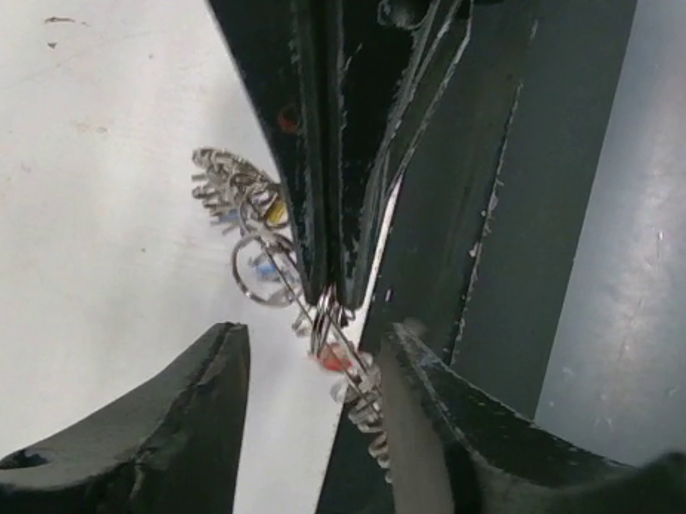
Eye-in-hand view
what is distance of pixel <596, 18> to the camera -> The depth is 43.9 cm.
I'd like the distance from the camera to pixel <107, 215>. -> Looks like 39.0 cm.
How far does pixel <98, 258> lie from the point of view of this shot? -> 38.9 cm from the camera.
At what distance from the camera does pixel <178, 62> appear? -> 39.8 cm or so.
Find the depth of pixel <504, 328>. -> Somewhere near 42.8 cm.
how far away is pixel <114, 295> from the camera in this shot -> Approximately 39.1 cm.
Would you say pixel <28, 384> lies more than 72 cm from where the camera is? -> no
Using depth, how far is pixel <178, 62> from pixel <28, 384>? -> My estimate is 21.8 cm.
